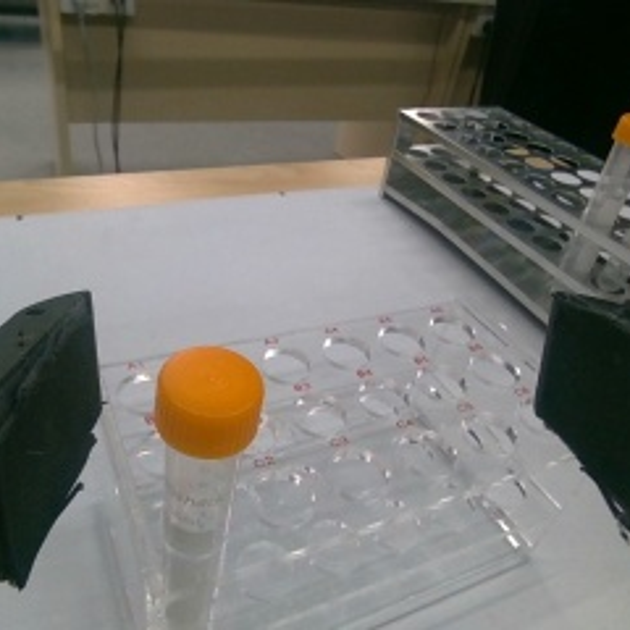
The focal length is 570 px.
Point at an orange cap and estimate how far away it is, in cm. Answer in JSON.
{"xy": [211, 381], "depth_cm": 10.9}
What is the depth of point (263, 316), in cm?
32.6
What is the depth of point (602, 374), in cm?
8.8
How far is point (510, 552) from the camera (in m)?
0.22
